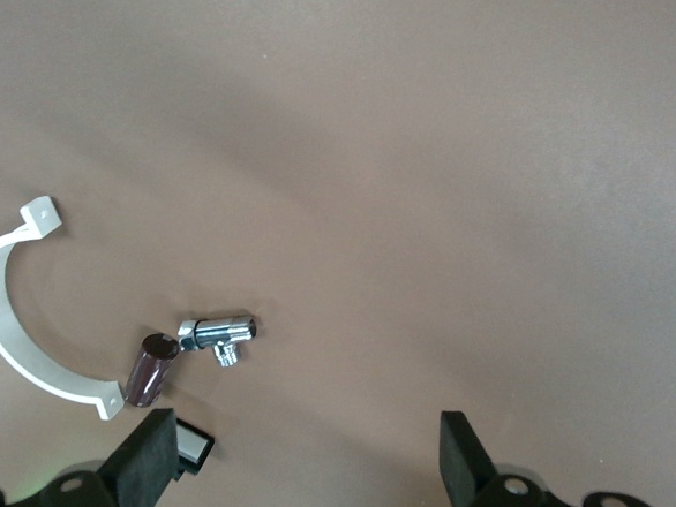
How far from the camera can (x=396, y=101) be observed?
0.280 metres

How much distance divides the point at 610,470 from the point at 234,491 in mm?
340

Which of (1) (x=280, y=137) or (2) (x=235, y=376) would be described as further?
(2) (x=235, y=376)

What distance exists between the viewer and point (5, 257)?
0.368 m

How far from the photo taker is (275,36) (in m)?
0.277

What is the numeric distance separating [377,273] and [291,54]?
156 mm

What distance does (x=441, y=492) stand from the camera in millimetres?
394

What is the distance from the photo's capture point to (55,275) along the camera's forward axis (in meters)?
0.370

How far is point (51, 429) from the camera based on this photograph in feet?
1.451

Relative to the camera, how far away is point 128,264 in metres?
0.355

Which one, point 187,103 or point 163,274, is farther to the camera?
point 163,274

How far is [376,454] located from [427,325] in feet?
0.456

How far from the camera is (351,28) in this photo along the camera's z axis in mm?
268

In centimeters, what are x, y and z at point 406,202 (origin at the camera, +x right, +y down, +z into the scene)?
(4.6, -3.4, 30.2)

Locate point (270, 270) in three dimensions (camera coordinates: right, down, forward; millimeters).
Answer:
(-51, 13, 336)

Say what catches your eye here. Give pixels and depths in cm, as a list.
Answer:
- brown cylinder [148, 371]: 35.6 cm
- chrome fitting [223, 332]: 34.2 cm
- white curved clamp [10, 332]: 38.8 cm

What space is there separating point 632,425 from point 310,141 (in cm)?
32.4

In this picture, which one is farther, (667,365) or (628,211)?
(667,365)
